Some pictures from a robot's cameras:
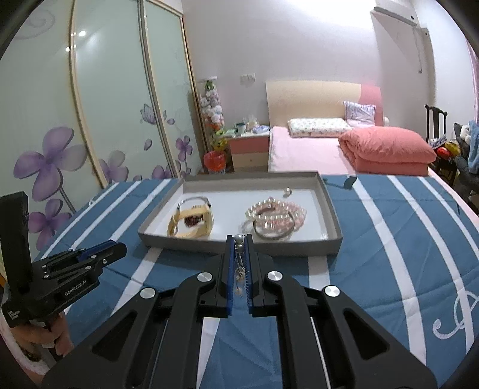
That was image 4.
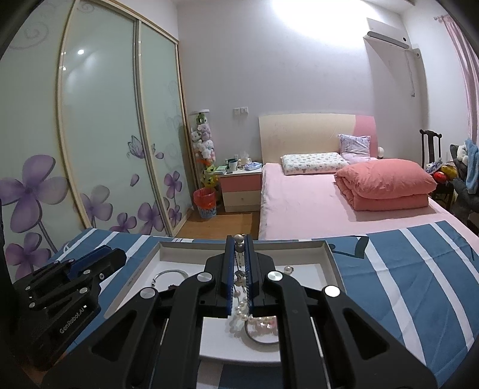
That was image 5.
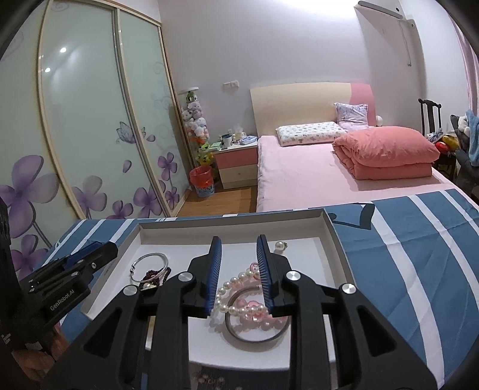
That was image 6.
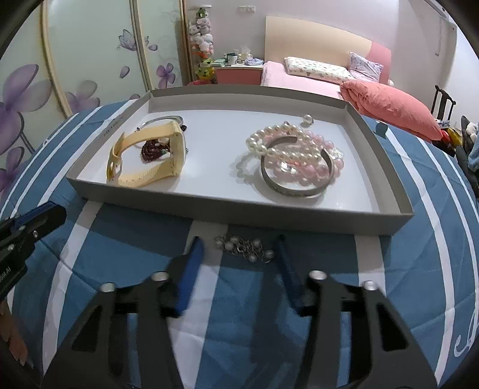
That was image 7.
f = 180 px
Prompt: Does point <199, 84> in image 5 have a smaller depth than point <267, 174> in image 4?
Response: No

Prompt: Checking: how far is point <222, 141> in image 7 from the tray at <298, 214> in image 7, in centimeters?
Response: 12.7cm

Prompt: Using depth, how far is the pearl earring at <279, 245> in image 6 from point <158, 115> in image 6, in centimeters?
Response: 181.3cm

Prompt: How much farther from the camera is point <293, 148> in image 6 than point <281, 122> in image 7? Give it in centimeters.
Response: 128.5cm

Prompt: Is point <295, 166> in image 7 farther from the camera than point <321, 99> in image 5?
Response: No

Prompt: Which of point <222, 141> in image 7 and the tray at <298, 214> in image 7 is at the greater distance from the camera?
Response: Point <222, 141> in image 7

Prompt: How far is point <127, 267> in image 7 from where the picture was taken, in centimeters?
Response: 11.3cm

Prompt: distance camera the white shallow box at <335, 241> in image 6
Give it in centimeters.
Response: 20.2cm

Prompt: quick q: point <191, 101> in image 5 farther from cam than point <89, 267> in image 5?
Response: Yes

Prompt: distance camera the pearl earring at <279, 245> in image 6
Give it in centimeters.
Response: 23.9cm

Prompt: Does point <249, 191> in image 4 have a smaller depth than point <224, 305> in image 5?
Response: No

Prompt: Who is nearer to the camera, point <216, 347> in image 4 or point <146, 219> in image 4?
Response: Point <216, 347> in image 4

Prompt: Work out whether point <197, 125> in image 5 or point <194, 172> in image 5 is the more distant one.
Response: Point <194, 172> in image 5

